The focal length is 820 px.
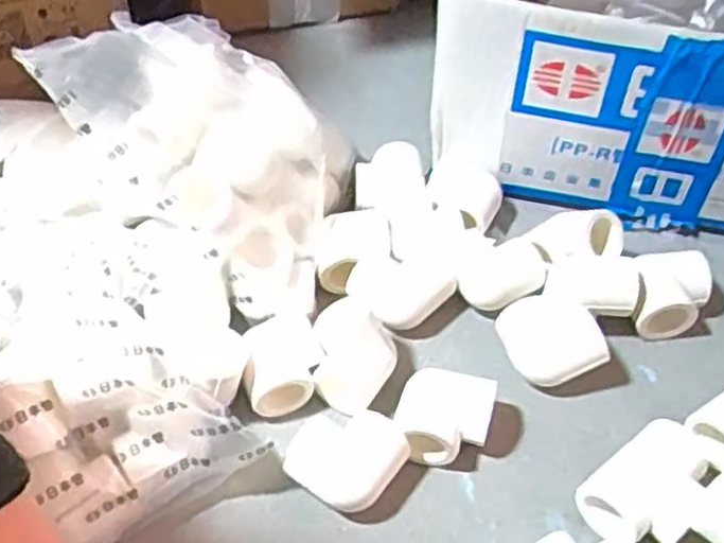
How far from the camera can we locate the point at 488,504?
0.434 meters

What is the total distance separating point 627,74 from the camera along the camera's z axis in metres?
0.494

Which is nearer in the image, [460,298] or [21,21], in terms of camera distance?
[460,298]

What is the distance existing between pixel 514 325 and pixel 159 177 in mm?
226

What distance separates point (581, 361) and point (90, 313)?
26.9 centimetres

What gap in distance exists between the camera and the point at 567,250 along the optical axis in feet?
1.684

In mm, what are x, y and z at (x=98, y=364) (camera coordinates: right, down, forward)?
(-130, 46, 400)

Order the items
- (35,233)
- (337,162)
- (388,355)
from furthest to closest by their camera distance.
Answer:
(337,162)
(35,233)
(388,355)

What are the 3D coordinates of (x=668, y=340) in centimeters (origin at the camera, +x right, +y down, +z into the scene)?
(19.0, 4.3, 51.4)

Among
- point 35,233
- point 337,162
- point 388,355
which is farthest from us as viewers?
point 337,162

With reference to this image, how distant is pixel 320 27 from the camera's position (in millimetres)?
734

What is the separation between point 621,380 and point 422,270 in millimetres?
135

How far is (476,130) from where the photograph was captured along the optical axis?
1.831 ft

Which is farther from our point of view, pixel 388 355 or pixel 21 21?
pixel 21 21

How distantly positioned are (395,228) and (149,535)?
0.243m

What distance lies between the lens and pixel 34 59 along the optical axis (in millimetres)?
420

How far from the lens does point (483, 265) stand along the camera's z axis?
518 mm

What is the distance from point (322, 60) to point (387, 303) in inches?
12.32

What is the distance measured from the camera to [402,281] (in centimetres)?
50.2

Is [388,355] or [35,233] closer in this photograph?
[388,355]

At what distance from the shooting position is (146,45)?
0.479 metres

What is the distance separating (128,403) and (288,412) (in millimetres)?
97

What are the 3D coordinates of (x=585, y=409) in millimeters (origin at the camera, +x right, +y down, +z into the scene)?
(130, 80, 481)
